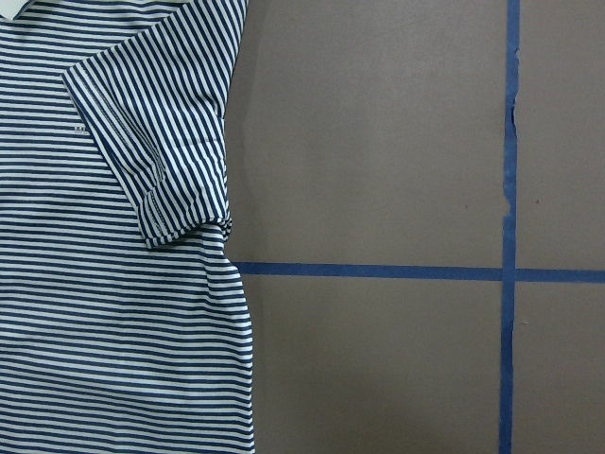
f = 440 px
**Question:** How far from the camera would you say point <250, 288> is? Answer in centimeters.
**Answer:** 34.8 cm.

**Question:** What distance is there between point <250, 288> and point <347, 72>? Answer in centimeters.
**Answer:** 19.0 cm.

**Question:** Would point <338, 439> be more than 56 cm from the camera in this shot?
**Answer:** No.

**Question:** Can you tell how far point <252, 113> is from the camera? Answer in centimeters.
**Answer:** 35.3 cm.

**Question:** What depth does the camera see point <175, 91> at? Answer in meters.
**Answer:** 0.347 m.

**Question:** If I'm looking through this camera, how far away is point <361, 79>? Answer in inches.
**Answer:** 13.8 in.

